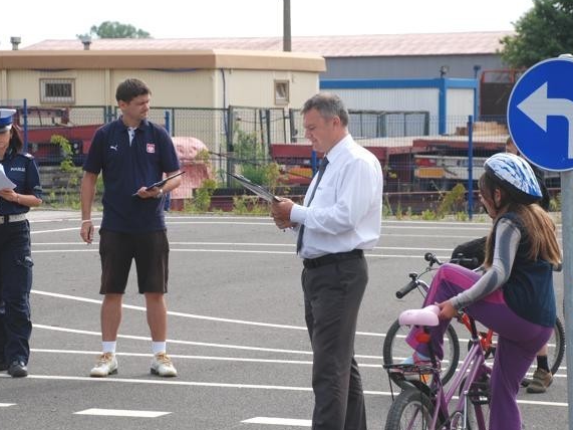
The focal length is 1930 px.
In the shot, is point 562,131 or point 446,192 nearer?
point 562,131

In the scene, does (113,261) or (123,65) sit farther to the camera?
(123,65)

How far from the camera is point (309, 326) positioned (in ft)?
32.5

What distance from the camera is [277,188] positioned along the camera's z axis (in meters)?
39.5

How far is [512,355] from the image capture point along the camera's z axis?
885 centimetres

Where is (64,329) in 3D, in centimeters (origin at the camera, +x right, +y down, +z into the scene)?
(-198, 101, 1716)

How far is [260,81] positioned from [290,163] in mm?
10656

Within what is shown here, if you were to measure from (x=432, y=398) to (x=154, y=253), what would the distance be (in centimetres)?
471

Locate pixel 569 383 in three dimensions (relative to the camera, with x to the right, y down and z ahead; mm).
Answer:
(1254, 745, 8565)

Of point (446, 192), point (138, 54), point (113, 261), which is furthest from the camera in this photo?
point (138, 54)

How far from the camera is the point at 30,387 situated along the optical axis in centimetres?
1316

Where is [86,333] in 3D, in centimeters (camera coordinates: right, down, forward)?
(-174, 103, 1681)

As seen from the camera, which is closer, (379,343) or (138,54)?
(379,343)

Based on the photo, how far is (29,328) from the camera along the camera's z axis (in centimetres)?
1392

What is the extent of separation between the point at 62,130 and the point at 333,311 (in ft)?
120

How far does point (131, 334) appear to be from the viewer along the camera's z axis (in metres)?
16.8

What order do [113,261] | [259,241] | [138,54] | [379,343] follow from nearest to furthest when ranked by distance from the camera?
1. [113,261]
2. [379,343]
3. [259,241]
4. [138,54]

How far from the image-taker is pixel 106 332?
13606mm

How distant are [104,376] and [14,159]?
1.76 metres

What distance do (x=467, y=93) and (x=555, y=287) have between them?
52.1 m

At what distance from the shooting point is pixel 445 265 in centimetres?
952

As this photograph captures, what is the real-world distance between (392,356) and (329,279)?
3739 millimetres

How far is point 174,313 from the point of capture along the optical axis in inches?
728
